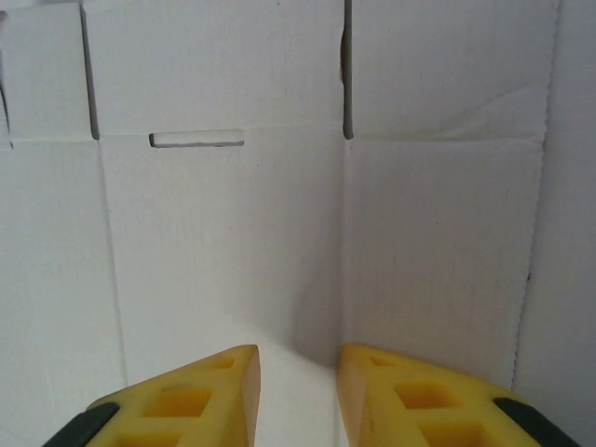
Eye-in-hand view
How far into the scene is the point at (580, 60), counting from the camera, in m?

0.06 meters, roughly.

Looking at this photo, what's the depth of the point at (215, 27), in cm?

Roughly 9 centimeters.

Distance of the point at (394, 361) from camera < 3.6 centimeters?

No.

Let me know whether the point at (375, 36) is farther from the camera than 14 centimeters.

No.

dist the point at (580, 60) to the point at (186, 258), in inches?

About 4 inches.

